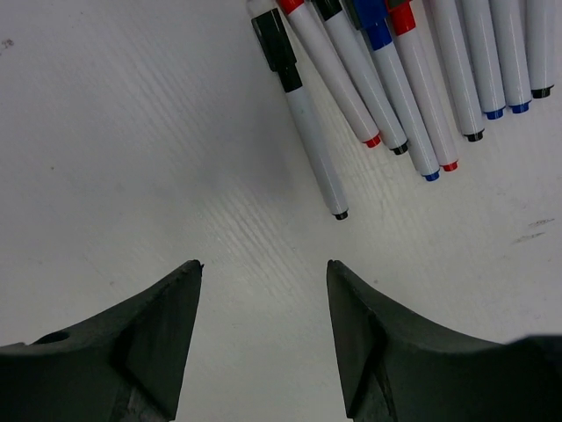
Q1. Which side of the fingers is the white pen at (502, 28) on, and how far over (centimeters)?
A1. For the white pen at (502, 28): 10.6 centimeters right.

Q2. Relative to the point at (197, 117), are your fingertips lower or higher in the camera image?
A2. The fingertips are lower in the camera image.

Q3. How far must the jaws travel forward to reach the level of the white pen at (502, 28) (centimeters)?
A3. 8.2 centimeters or so.

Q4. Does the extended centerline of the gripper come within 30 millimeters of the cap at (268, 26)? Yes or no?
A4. No

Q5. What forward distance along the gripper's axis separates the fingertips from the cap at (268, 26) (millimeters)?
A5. 74 millimeters ahead.

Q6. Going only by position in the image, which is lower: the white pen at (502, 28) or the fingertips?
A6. In the image, the fingertips appear lower than the white pen at (502, 28).

